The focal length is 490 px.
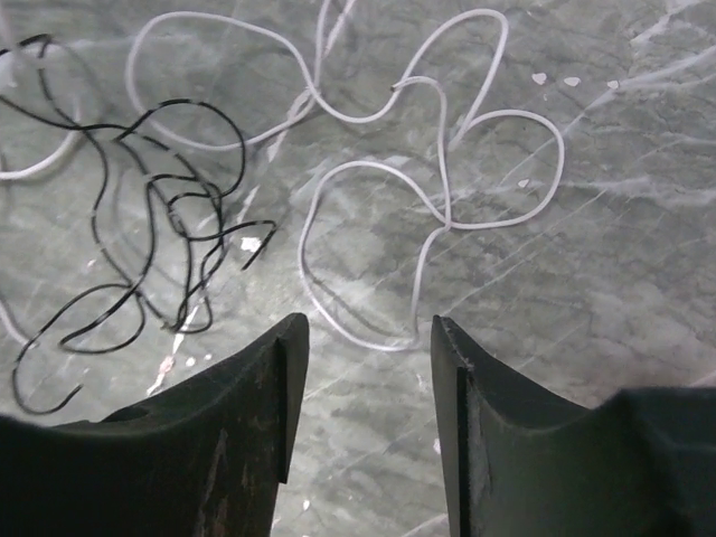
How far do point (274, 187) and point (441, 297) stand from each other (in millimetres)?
76

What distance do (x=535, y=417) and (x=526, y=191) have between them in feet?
0.385

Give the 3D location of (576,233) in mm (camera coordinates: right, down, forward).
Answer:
(78, -13, 168)

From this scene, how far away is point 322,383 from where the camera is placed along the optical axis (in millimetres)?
202

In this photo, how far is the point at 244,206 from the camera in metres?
0.191

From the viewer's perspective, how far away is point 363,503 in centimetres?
21.2

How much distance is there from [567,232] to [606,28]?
0.068m

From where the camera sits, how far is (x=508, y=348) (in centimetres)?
18.3

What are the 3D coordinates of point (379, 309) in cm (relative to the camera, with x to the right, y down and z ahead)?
(0.9, 1.6, 19.0)

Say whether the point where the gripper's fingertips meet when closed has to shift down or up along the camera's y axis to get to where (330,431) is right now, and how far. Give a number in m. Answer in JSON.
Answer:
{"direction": "down", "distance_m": 0.051}

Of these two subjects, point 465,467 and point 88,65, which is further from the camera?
point 88,65

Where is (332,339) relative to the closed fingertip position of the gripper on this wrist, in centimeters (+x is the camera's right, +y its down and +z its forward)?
(-1.4, 1.1, 4.7)

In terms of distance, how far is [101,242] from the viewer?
0.680 feet

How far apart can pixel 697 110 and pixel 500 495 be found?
15.2cm

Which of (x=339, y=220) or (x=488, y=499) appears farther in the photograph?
(x=339, y=220)

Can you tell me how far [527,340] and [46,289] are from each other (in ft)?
0.670

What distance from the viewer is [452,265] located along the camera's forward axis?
0.591 feet

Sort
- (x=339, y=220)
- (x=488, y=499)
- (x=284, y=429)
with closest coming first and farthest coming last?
(x=488, y=499)
(x=284, y=429)
(x=339, y=220)

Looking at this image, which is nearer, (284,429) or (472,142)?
(284,429)

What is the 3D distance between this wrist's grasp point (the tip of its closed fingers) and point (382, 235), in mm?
46

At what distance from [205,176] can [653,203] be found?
0.541 ft

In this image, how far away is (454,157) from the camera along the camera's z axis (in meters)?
0.171

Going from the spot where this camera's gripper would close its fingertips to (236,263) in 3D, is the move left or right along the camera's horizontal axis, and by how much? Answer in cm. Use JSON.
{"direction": "left", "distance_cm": 5.2}

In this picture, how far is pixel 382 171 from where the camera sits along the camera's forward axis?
17.7 centimetres

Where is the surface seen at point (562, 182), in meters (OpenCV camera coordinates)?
(0.072, -0.030, 0.166)

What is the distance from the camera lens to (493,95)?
0.537 ft

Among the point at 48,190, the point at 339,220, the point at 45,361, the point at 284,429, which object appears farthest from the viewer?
the point at 45,361
